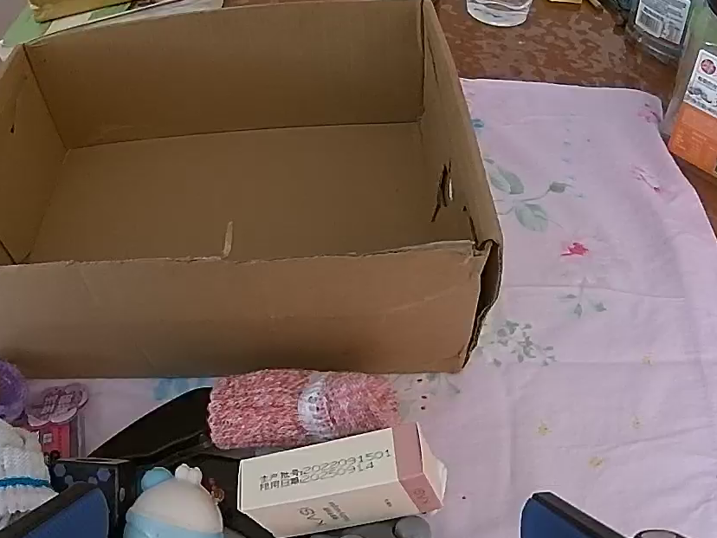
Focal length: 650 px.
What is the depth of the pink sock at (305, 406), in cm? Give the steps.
True size: about 8.2 cm
Edges: (208, 411), (397, 403)
Apparent size = sqrt((397 - 208)^2 + (411 - 403)^2) = 189 px
Depth = focal length * true size / apparent size = 650 * 8.2 / 189 = 28.2 cm
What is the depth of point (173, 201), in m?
0.426
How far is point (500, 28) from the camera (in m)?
0.531
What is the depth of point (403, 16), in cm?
37.4
